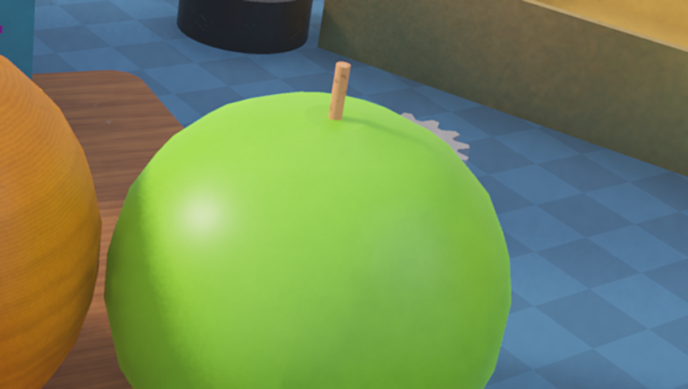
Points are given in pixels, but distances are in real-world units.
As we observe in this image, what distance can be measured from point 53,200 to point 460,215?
6.9 centimetres

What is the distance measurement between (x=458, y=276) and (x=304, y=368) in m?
0.031

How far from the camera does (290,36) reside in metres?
0.454

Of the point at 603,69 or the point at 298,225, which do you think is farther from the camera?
the point at 603,69

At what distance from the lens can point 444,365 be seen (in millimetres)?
220

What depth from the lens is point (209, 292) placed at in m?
0.213

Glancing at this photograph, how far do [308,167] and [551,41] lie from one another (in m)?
0.218

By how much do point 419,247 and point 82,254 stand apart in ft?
0.192

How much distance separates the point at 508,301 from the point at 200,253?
6.0 cm

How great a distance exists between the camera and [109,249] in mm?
237

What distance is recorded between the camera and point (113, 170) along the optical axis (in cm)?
35.5

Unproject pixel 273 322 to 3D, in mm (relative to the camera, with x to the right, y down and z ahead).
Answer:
(-11, 21, 210)

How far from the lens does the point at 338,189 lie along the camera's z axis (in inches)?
8.53

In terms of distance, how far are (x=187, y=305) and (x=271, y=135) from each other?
3.3cm

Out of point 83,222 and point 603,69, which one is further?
point 603,69

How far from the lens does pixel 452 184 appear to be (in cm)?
22.9

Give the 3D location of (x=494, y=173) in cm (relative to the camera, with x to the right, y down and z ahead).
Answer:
(4.5, -0.6, 39.2)

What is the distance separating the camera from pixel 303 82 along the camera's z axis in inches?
17.09

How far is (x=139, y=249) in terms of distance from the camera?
0.224 m

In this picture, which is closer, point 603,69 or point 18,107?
point 18,107

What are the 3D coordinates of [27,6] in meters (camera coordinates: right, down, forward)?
(-0.078, -0.046, 0.320)
